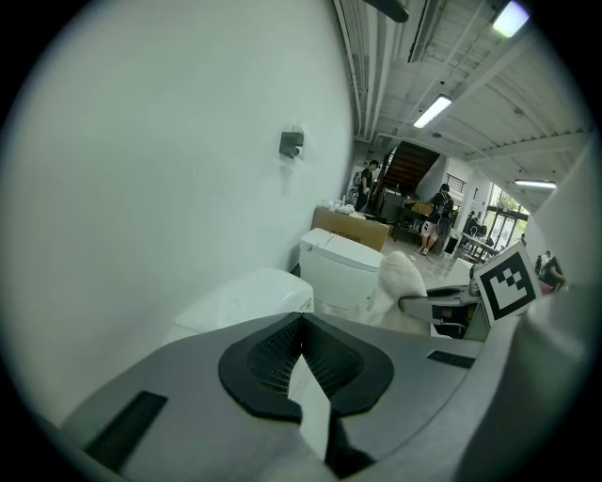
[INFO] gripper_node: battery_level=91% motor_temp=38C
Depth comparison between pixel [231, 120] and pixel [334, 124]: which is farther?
Pixel [334, 124].
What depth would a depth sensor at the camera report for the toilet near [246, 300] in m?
0.262 m.
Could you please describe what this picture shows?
A wide fisheye view from a gripper shows white toilet fixtures beside a pale wall, with a black-and-white square marker on the right and people in a large room in the background.
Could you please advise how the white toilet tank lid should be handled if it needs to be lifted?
Gently, with a firm, level grip.
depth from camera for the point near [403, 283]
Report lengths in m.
0.187 m.
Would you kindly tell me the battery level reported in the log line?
The reported battery level is 91%.
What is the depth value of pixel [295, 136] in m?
0.582 m.
